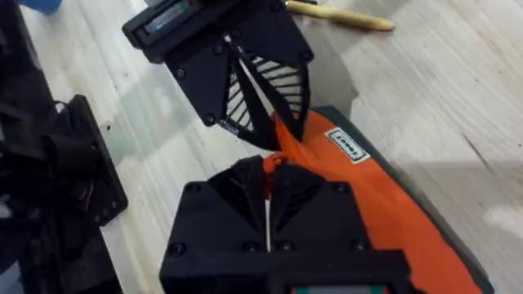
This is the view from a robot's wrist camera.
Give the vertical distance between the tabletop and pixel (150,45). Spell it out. Seventeen centimetres.
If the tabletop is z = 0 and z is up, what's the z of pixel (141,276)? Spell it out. Zero centimetres.
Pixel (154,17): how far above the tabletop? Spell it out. Seventeen centimetres.
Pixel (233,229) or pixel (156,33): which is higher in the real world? Pixel (233,229).
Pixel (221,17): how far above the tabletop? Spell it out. Fifteen centimetres.
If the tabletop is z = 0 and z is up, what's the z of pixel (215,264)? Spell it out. Twenty-three centimetres.
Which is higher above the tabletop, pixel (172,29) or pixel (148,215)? Pixel (172,29).
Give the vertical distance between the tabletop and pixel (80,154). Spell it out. Four centimetres.
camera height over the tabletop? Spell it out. Thirty centimetres.
